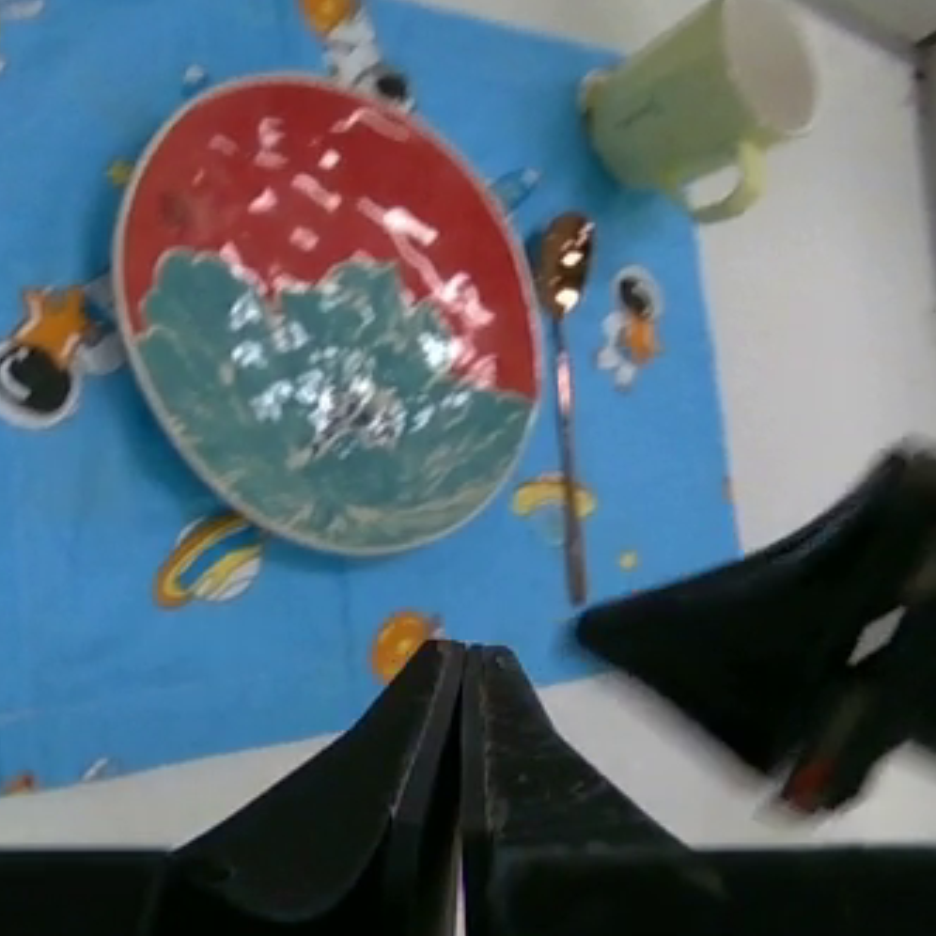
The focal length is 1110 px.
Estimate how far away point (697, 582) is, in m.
0.338
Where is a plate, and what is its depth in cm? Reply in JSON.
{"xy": [331, 328], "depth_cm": 49.9}
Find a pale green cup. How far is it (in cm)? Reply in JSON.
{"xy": [717, 88], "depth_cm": 55.3}
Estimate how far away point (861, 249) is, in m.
0.806
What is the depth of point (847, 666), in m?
0.306
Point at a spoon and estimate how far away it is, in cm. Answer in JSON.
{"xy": [562, 266], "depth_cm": 58.7}
